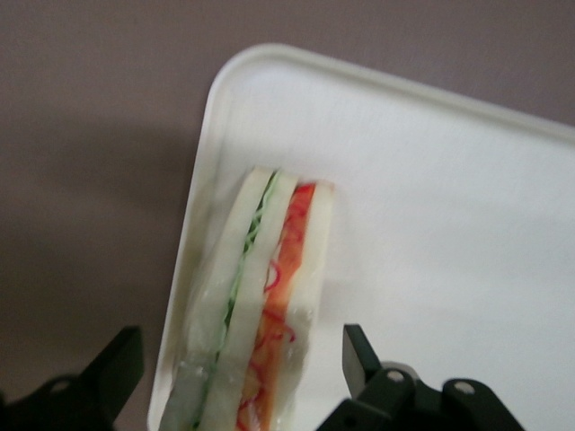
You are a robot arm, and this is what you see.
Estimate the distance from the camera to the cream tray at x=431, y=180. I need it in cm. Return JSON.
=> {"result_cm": 20.2}
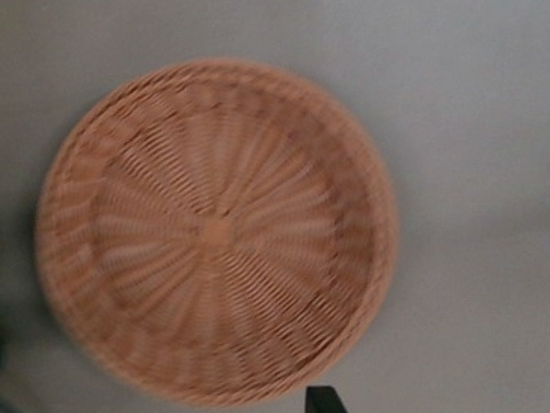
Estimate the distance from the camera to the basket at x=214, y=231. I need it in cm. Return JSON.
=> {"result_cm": 51.5}
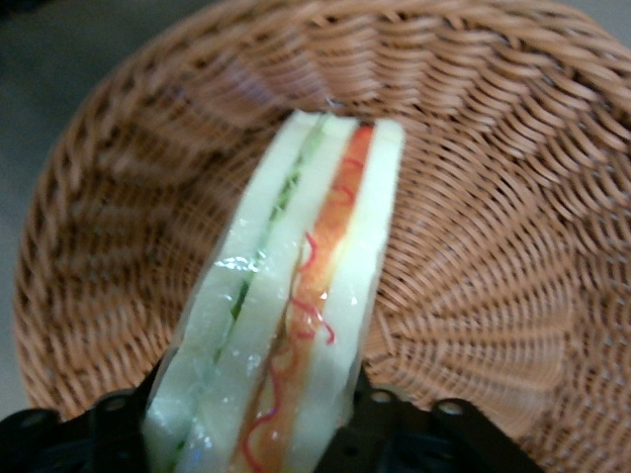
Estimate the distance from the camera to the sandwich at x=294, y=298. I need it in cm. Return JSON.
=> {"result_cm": 12.4}
